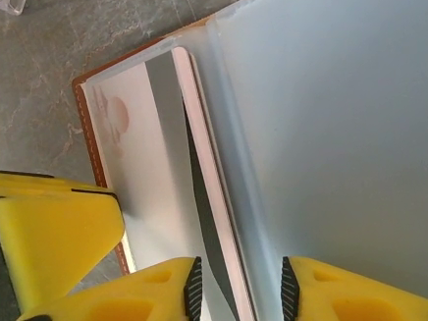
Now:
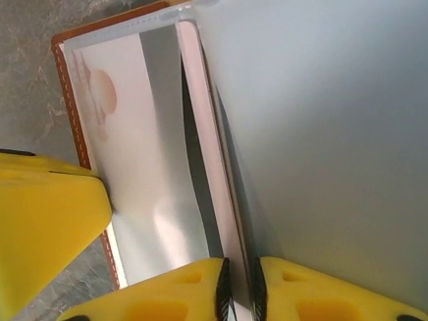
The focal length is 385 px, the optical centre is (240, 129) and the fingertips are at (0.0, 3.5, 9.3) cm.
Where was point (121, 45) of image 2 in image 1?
[132, 74]
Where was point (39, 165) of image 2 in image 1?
[60, 184]
